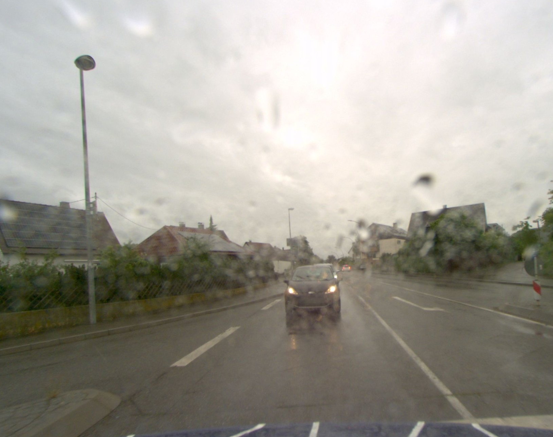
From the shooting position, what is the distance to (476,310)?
8426mm

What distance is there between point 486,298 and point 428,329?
261 inches

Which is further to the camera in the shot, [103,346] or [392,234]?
[392,234]

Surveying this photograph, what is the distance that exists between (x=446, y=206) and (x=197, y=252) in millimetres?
39392

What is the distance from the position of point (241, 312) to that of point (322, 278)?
317cm

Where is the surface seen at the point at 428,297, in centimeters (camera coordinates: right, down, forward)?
(657, 332, 1218)

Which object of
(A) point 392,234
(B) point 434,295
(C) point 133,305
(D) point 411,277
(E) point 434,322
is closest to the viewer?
(E) point 434,322

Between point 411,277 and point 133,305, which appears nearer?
point 133,305

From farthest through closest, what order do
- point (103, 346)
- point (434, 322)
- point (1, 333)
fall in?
point (1, 333)
point (103, 346)
point (434, 322)

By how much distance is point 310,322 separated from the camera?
8.29 meters

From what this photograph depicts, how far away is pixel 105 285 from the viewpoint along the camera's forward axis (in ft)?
35.6

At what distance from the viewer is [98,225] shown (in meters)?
35.2

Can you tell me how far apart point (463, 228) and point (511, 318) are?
20.5 meters

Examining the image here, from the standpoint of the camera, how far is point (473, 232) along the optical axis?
24067 millimetres

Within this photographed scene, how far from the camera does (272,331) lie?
24.1ft

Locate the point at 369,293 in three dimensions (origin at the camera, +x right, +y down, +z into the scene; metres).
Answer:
(4.70, 3.69, 14.53)

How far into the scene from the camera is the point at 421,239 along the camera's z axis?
99.0 ft

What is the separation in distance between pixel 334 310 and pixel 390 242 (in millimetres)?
67625

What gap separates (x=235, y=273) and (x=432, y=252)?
66.8ft

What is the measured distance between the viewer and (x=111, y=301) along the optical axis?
10.7 metres

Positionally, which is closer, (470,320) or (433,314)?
(470,320)

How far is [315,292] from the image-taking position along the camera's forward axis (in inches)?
334

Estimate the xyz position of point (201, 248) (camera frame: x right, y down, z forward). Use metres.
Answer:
(-4.29, 1.86, 19.26)
